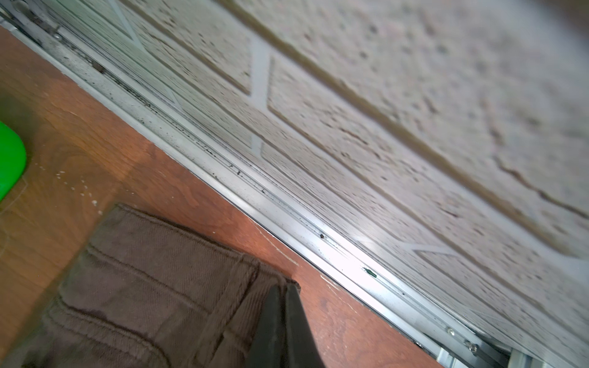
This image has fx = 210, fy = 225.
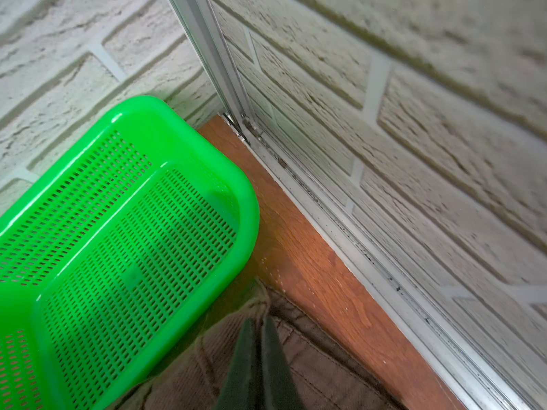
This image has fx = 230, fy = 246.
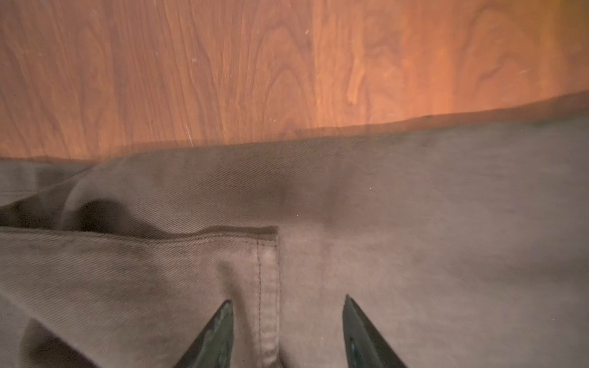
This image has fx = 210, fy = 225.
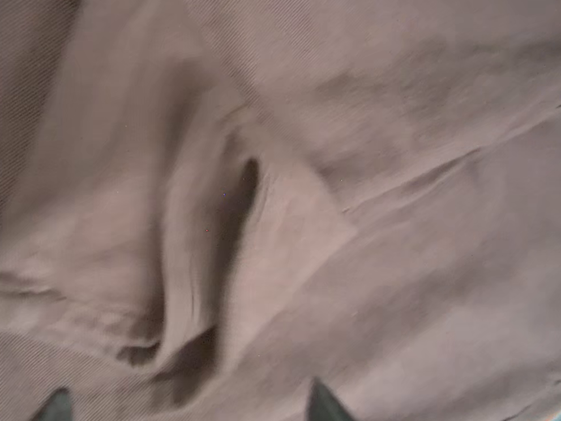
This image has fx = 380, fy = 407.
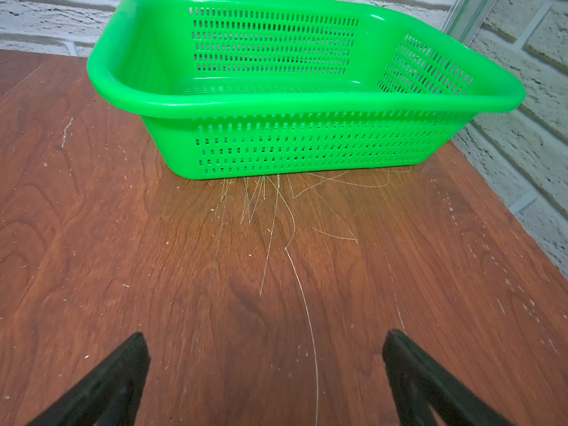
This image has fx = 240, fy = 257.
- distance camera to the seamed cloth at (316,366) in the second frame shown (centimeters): 23
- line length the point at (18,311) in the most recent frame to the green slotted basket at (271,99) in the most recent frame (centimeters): 21
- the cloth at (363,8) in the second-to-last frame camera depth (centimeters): 22
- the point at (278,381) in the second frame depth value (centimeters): 6
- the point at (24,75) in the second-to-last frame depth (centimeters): 14
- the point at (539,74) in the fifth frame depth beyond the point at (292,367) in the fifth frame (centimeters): 15
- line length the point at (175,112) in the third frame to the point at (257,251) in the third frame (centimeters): 11
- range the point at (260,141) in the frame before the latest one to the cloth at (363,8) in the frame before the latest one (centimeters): 9
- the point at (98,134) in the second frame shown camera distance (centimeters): 28
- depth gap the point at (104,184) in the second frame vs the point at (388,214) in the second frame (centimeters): 10
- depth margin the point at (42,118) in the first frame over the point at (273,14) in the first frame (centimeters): 13
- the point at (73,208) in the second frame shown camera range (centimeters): 30
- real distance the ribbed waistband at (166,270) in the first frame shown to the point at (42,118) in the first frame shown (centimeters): 19
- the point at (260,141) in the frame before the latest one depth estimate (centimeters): 20
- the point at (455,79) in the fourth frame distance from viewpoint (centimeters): 26
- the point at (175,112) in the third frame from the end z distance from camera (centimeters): 15
